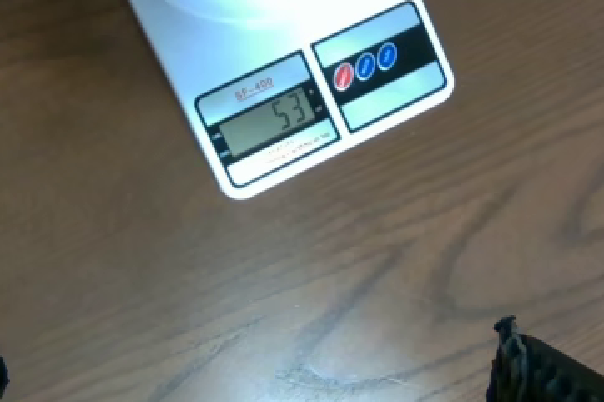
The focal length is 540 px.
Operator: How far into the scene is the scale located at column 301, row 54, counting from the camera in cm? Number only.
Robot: 30.4
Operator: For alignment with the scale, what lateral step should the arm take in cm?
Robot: 2.7 to the right
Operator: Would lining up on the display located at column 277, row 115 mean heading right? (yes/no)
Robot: Yes
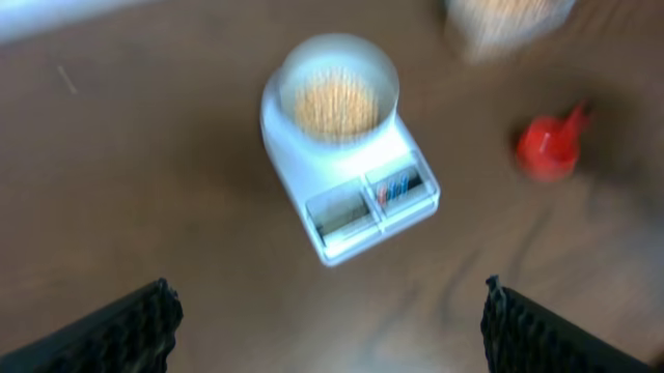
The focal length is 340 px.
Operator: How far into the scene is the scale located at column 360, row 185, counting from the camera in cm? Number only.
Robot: 37.8
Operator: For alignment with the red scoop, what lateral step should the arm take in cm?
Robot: 26.0 to the right
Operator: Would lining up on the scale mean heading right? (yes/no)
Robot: Yes
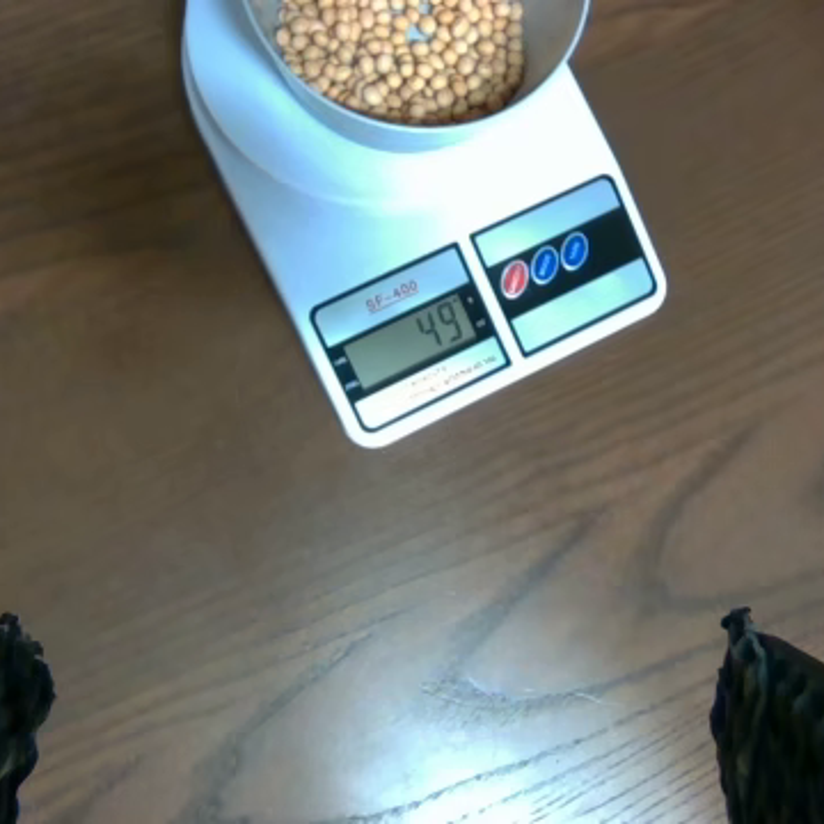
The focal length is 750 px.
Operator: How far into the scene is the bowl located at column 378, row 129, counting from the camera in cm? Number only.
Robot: 24.3
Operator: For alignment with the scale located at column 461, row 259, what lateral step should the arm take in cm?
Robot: 2.9 to the right
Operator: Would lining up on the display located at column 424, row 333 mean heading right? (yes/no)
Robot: Yes
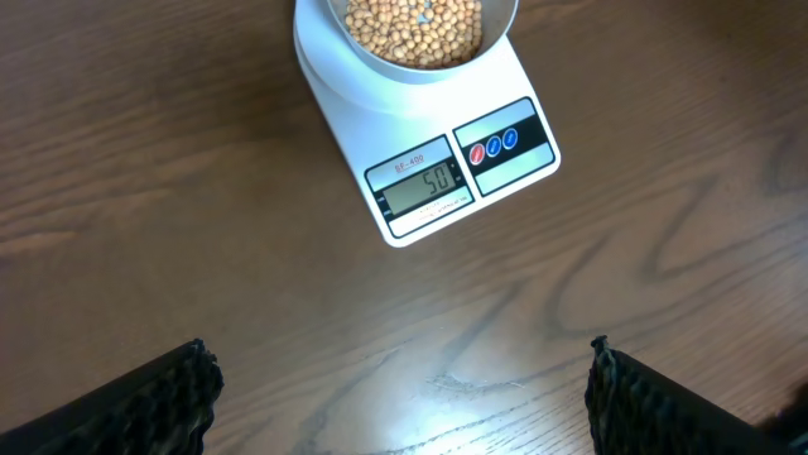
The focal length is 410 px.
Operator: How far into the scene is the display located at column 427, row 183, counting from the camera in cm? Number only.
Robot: 30.2
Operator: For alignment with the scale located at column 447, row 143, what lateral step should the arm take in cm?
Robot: 2.9 to the right
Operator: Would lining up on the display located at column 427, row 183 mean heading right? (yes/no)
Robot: Yes
